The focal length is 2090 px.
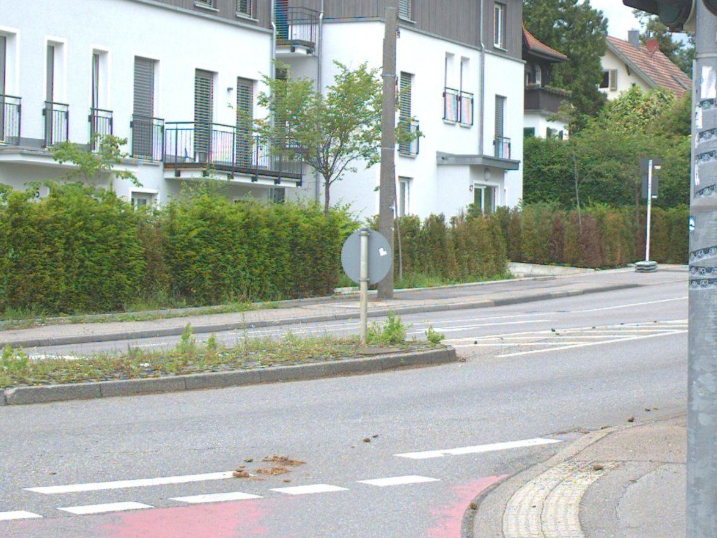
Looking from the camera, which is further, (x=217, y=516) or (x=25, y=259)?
(x=25, y=259)

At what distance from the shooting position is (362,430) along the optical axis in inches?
610

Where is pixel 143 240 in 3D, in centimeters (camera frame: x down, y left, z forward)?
(-47, 355, 3465)

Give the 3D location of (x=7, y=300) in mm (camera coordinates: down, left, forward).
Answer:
(477, 5401, 32328)

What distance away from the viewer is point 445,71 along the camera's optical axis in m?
62.0

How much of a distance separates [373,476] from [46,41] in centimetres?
3227

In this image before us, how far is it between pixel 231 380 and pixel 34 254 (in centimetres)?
1464

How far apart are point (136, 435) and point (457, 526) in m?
4.55

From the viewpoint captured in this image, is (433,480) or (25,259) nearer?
(433,480)

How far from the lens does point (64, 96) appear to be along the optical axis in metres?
44.5

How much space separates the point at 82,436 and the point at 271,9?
3943 centimetres

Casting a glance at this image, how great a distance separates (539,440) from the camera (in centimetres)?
1491

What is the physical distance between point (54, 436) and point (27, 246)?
18315 millimetres

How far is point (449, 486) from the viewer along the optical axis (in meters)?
12.5

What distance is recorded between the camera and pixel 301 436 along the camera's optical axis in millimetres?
15012

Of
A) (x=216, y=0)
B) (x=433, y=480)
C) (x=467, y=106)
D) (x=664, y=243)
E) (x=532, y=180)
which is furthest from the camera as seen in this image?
(x=532, y=180)

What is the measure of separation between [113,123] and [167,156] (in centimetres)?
247

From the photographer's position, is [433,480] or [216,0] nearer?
[433,480]

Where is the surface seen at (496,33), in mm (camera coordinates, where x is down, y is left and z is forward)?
(-7386, -4360, 65916)

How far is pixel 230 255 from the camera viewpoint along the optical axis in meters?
36.9

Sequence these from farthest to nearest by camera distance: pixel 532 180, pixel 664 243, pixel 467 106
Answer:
pixel 532 180 → pixel 467 106 → pixel 664 243

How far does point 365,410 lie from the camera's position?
55.5ft

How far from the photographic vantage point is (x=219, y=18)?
50.5 meters
